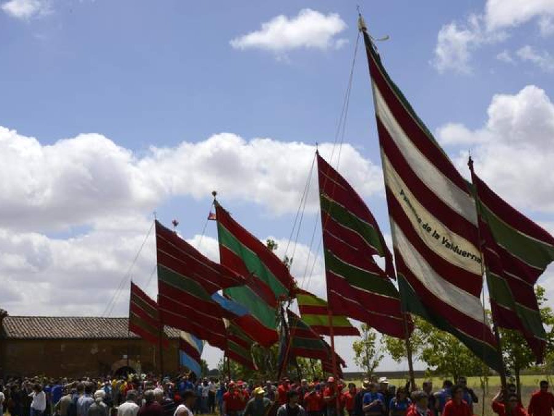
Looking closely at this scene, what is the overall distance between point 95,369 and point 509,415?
5111 centimetres

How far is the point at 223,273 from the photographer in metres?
27.7

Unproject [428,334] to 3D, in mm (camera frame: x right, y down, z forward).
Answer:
(8539, 7139, 47086)

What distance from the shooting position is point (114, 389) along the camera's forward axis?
97.1 feet

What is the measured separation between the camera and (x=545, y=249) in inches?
584

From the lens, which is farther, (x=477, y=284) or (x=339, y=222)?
(x=339, y=222)

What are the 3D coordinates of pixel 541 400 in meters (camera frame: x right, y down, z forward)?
(4.72, 3.43, 14.99)

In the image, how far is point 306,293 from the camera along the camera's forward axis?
24803 mm

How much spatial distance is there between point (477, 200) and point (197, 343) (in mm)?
19000

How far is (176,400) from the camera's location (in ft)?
64.4

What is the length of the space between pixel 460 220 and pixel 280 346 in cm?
1322

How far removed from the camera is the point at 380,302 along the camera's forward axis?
54.4 ft

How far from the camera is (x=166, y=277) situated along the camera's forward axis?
2880 cm

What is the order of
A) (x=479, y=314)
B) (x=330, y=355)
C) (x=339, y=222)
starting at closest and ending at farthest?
(x=479, y=314) < (x=339, y=222) < (x=330, y=355)

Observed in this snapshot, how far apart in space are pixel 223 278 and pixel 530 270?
46.7 ft

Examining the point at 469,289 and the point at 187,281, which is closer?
the point at 469,289

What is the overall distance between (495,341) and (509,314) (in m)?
2.43

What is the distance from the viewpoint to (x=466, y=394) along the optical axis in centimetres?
1685

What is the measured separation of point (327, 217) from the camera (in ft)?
58.4

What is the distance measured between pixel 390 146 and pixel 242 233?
1495 centimetres

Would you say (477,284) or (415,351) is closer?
(477,284)

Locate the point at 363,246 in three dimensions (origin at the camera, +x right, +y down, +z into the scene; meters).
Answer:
(1.82, 0.81, 17.62)

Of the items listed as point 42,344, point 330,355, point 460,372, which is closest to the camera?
point 330,355
